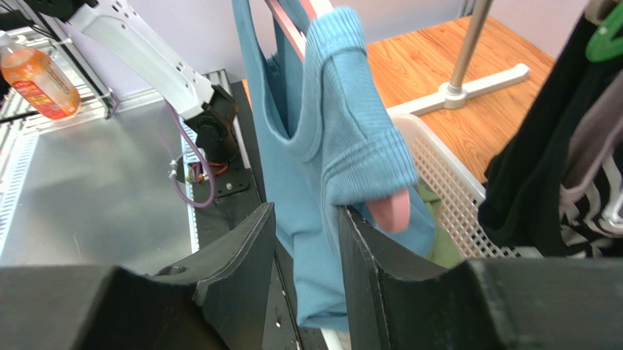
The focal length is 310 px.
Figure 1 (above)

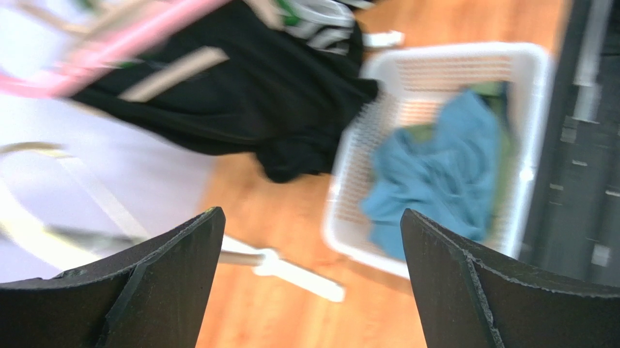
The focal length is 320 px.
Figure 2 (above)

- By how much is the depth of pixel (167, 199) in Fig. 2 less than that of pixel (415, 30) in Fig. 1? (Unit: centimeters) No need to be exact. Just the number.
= 15
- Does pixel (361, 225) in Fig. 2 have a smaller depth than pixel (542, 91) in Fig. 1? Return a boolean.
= False
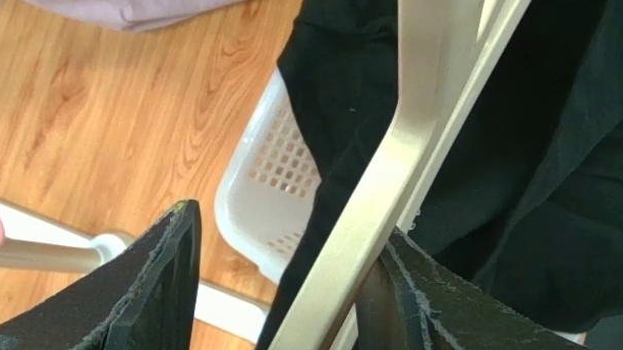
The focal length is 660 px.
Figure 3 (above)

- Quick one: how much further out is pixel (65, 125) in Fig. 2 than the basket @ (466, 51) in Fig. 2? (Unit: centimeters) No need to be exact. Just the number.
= 12
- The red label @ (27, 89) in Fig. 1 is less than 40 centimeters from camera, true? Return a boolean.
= False
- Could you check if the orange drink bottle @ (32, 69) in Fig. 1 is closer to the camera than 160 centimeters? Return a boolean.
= True
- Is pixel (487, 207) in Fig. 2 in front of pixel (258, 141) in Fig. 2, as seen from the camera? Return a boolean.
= True
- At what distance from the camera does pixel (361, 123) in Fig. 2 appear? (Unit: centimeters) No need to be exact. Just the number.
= 54
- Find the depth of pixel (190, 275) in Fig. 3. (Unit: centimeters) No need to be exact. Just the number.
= 12
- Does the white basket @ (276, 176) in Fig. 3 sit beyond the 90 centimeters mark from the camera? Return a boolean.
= False
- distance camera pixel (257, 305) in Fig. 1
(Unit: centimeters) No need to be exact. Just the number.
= 10
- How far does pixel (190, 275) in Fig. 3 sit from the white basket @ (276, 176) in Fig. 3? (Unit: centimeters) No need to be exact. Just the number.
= 42
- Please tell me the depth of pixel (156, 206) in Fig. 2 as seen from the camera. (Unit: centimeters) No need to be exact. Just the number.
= 75
